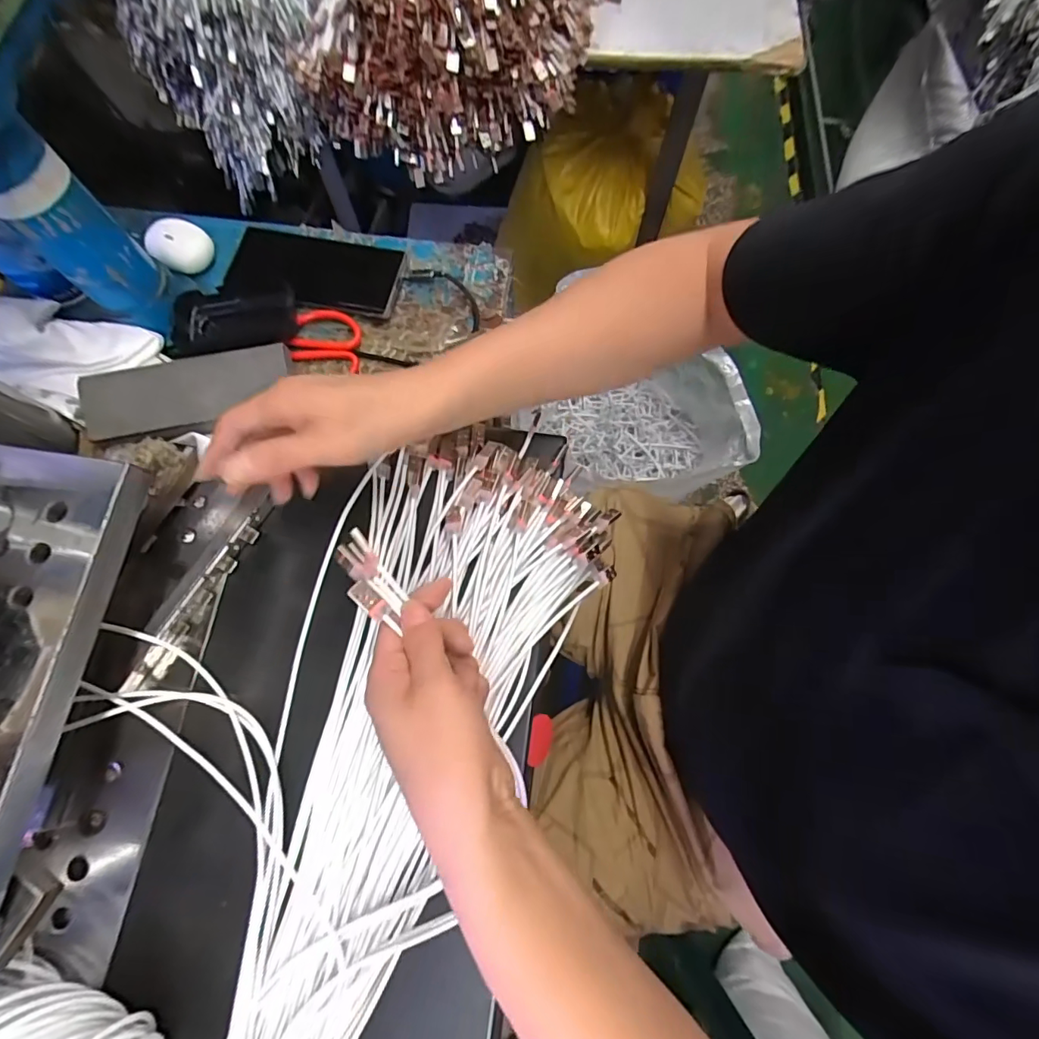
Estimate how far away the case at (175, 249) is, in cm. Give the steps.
Endpoints: (144, 246), (215, 246)
True size ≈ 6.6 cm
Size in the image = 215 - 144 = 71 px
Focal length ≈ 500 px
Distance from the camera = focal length · true size / size in the image = 500 · 6.6 / 71 = 46.5 cm
